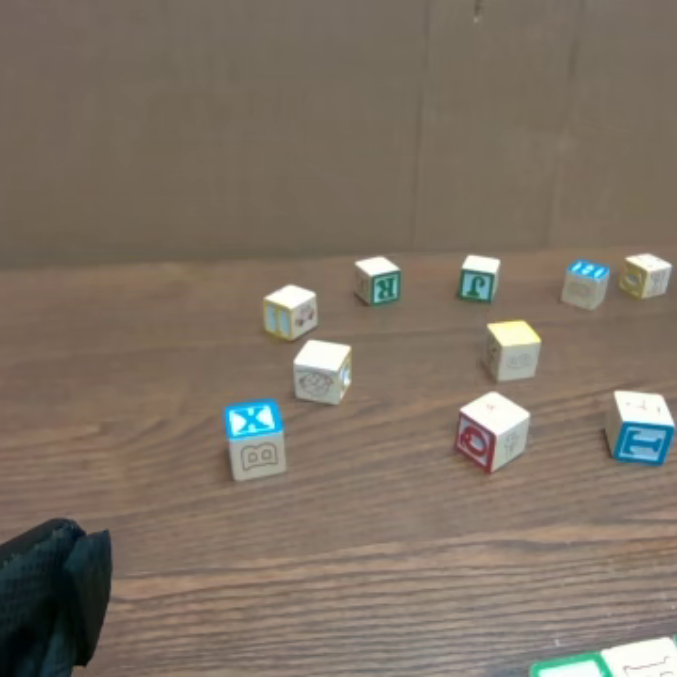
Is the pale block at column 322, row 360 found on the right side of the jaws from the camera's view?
no
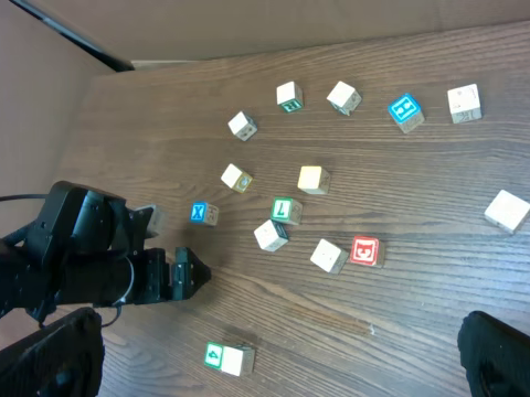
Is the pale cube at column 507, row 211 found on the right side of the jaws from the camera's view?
yes
